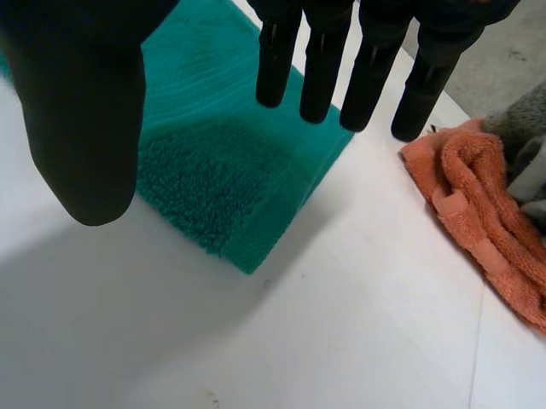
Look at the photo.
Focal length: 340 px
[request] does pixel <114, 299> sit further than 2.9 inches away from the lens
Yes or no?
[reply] yes
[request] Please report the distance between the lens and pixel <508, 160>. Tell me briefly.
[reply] Depth: 10.7 inches.
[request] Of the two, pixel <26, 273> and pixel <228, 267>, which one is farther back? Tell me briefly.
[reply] Pixel <228, 267>.
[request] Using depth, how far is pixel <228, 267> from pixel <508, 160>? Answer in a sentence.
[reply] That's roughly 9.9 inches.
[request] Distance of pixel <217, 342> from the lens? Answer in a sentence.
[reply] It's 5.4 inches away.
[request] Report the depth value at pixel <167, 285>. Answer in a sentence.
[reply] Its depth is about 5.4 inches.
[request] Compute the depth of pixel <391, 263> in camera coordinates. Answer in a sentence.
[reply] It's about 8.9 inches away.
